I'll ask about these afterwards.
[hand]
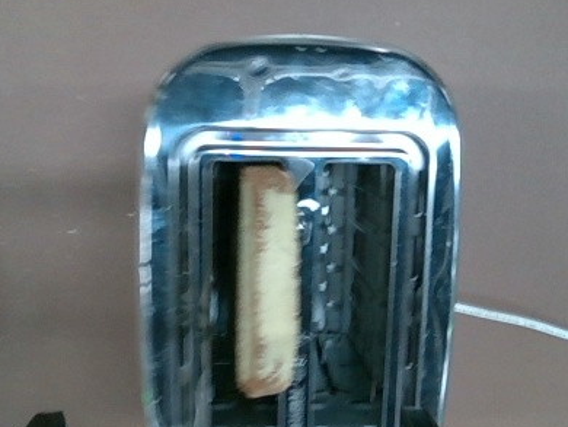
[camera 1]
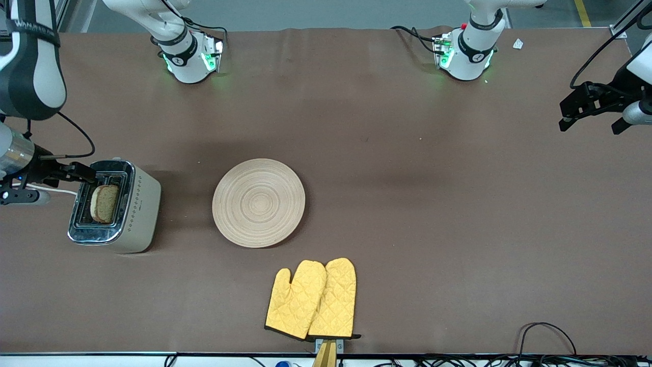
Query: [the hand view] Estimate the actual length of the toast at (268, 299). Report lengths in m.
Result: approximately 0.100 m
